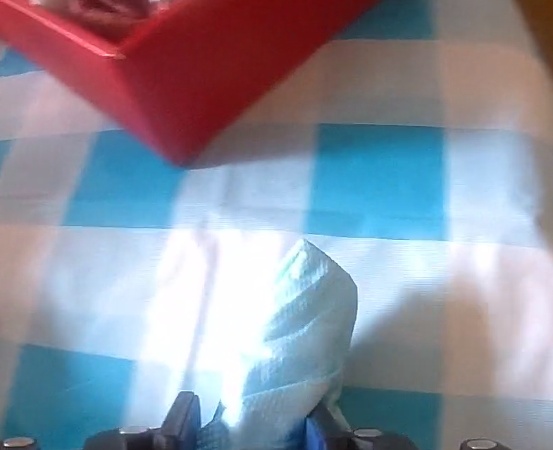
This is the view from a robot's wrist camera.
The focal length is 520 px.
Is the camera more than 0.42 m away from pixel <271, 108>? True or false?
False
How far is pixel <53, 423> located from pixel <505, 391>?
That's roughly 16.3 cm.
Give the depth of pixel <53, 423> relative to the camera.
It's about 17.4 cm away.
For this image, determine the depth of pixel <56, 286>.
20.6 cm, roughly.
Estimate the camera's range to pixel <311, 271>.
Pixel <311, 271> sits about 13.4 cm away.
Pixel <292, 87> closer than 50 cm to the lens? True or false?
True
